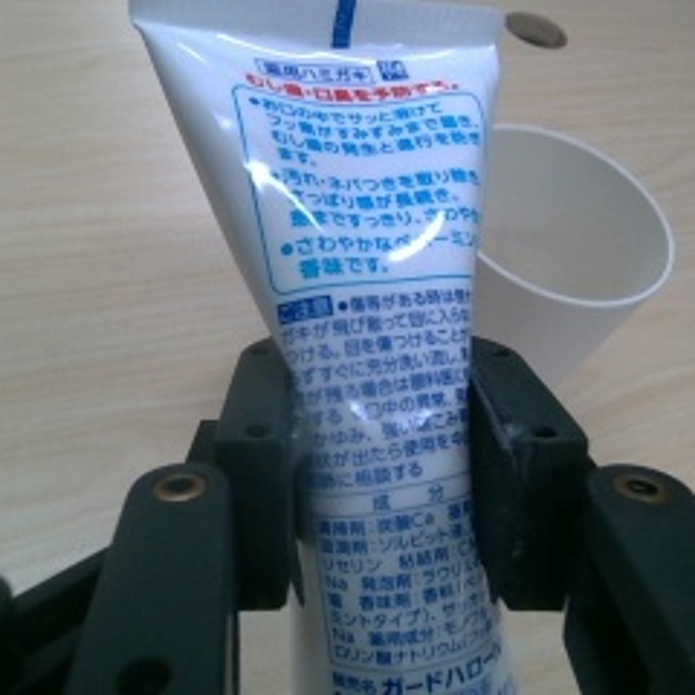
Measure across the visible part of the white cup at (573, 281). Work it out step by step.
Physical size ≈ 7.8 cm
Edge pixels: (563, 379), (587, 146)
Size in the image = √((587 − 563)² + (379 − 146)²) = 234 px
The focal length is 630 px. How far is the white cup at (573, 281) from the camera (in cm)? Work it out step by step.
Depth = focal length × physical size ÷ size in the image = 630 × 7.8 ÷ 234 = 21.0 cm
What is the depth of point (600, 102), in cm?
41.6
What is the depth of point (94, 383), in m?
0.24
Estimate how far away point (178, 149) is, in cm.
31.7
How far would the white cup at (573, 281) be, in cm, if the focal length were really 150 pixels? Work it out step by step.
Depth = focal length × physical size ÷ size in the image = 150 × 7.8 ÷ 234 = 5.0 cm
